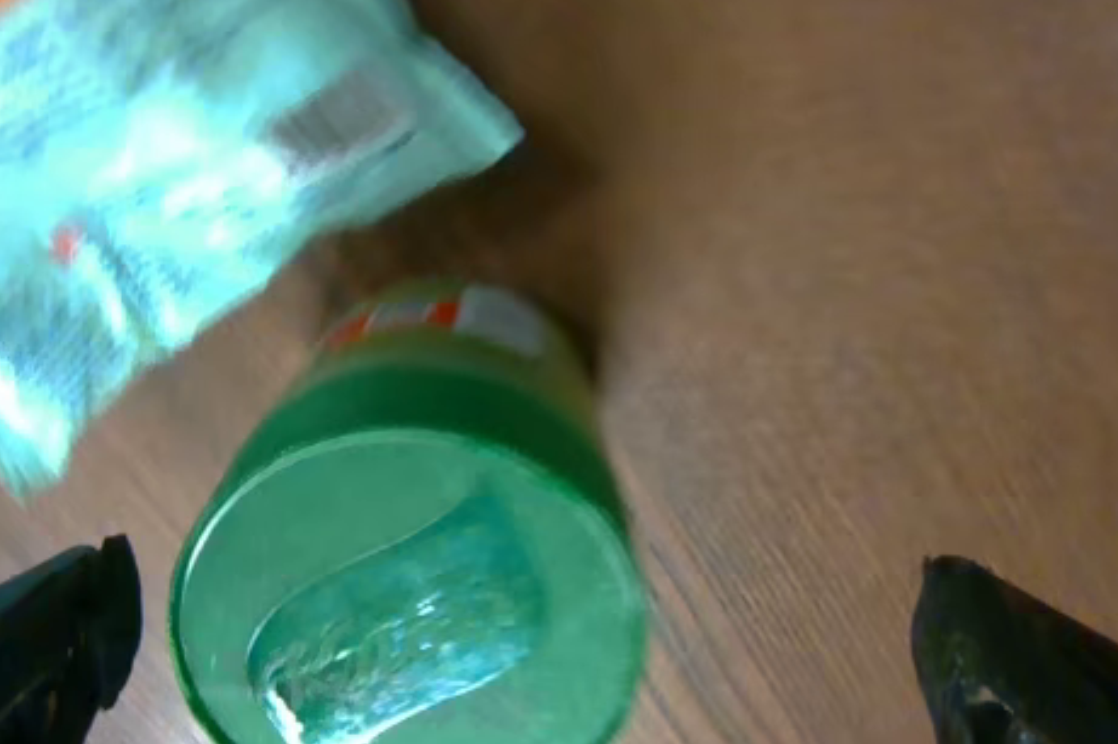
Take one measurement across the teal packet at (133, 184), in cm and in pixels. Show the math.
Actual span ~ 6.6 cm
Edge pixels: (7, 10), (227, 314)
Span in the image = sqrt((227 - 7)**2 + (314 - 10)**2) = 375 px
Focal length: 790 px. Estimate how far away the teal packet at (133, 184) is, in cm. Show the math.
Depth = focal length * actual span / span in the image = 790 * 6.6 / 375 = 13.9 cm
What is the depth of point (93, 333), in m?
0.153
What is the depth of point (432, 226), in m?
0.176
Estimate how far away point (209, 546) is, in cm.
10.1
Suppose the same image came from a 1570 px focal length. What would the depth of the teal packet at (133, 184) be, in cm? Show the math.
Depth = focal length * actual span / span in the image = 1570 * 6.6 / 375 = 27.6 cm
